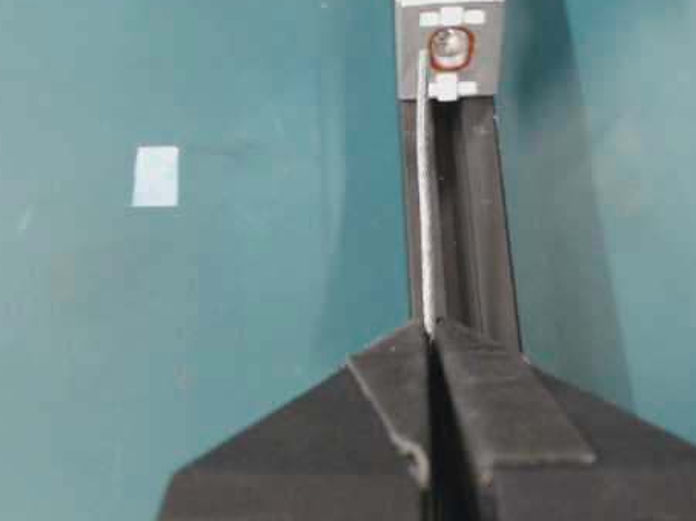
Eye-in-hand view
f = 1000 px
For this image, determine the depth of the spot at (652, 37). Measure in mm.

259

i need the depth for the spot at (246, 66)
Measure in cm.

25.9

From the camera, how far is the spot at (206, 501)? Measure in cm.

7.7

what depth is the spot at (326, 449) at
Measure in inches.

3.4

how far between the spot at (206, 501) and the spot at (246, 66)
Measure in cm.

19.4

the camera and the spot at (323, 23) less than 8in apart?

Nope.

